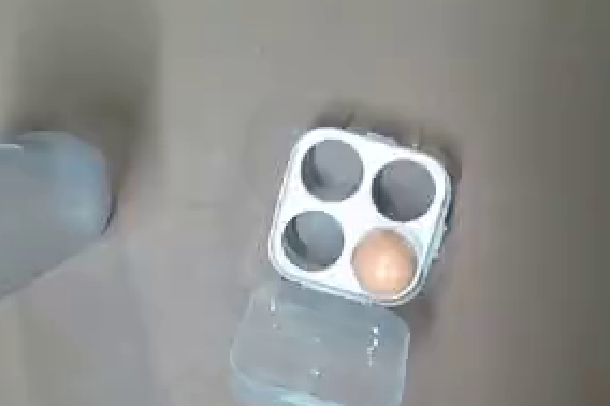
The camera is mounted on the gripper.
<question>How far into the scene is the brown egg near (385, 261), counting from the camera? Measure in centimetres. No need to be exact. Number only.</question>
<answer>52</answer>
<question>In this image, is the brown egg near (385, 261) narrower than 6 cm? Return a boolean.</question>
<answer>true</answer>
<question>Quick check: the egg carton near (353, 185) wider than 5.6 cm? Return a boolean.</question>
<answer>true</answer>
